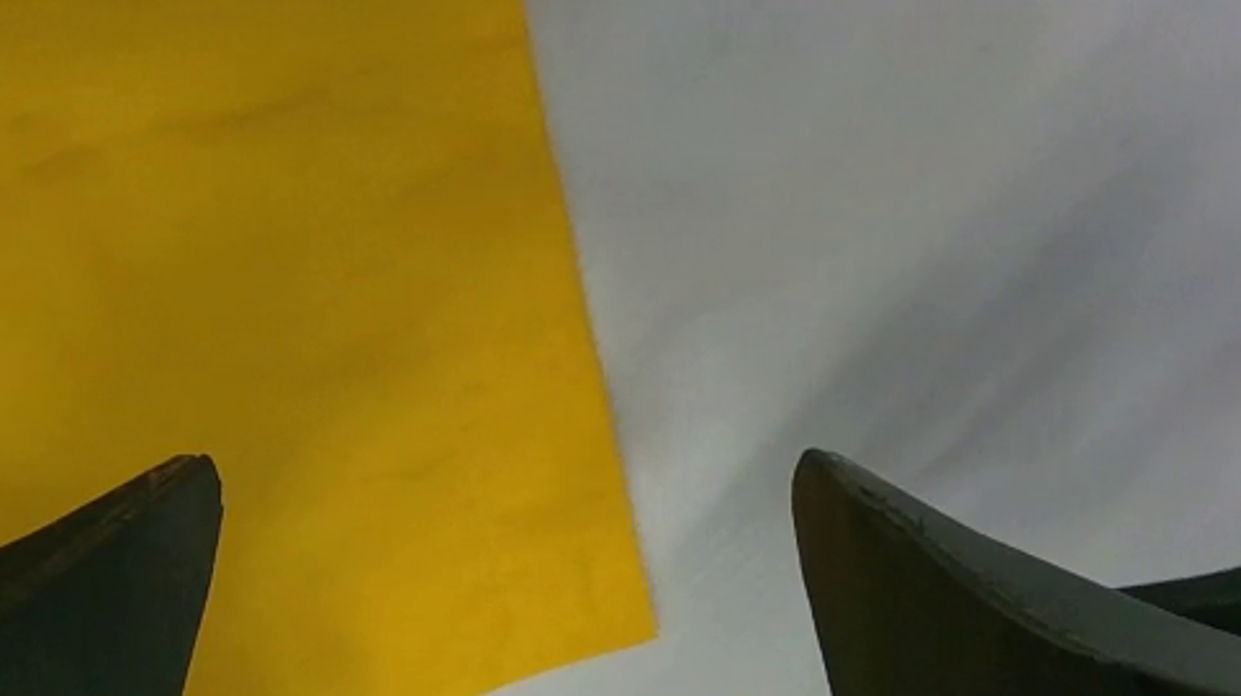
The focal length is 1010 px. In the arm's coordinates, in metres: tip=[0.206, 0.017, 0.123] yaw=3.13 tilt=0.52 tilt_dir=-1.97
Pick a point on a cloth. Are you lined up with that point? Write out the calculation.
Cloth: pixel (104, 142)
Spot straight below the gripper: (413, 258)
Error right in the picture ~ -0.067 m
Error up in the picture ~ 0.033 m
Picture right, in the arm's axes = (cos(yaw), sin(yaw)) = (cos(3.13), sin(3.13)) = (-1.000, 0.012)
Picture up, in the arm's axes = (-sin(yaw), cos(yaw)) = (-0.012, -1.000)
Move = error right * picture right + error up * picture up = -0.067 * (-1.000, 0.012) + 0.033 * (-0.012, -1.000) = (0.067, -0.034) m
Goal = tip + move = (0.206, 0.017) + (0.067, -0.034) = (0.273, -0.017) m
Distance to move = sqrt(0.067**2 + (-0.034)**2) = 0.075 m
Lined up (within 0.02 m)? 0.075 >= 0.02, so no
